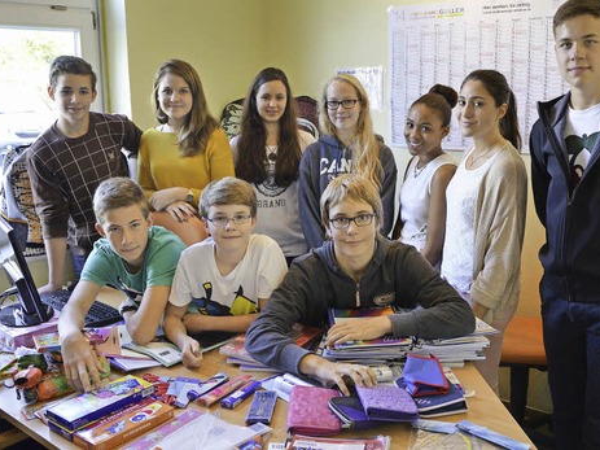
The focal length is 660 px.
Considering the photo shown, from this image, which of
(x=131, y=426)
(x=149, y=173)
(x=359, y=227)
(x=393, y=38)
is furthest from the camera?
(x=393, y=38)

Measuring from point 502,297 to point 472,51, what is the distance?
1.41m

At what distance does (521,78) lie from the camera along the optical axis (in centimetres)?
283

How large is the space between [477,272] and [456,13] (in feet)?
4.84

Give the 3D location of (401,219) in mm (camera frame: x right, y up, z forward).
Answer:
(378, 19, 2453)

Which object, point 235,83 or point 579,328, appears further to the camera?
point 235,83

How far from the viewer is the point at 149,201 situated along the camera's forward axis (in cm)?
245

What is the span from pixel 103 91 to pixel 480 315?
7.12ft

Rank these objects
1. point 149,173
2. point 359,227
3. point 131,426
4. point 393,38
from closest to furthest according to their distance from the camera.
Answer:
point 131,426 → point 359,227 → point 149,173 → point 393,38

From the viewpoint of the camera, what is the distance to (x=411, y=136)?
2354 mm

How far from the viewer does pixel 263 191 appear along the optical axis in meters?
2.49

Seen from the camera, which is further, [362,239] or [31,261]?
[31,261]

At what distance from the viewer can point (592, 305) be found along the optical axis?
180 centimetres

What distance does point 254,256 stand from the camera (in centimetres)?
196

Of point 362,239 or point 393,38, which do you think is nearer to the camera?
point 362,239

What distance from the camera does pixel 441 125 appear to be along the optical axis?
7.65 ft

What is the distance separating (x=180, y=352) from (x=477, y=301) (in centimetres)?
89

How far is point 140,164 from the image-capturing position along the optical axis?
263 centimetres

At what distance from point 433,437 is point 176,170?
59.8 inches

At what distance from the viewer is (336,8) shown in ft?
11.3

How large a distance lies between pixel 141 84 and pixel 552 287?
216 cm

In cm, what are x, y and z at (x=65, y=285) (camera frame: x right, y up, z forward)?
(-99, -26, 285)

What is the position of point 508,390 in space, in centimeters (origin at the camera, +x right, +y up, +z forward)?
(98, -78, 307)
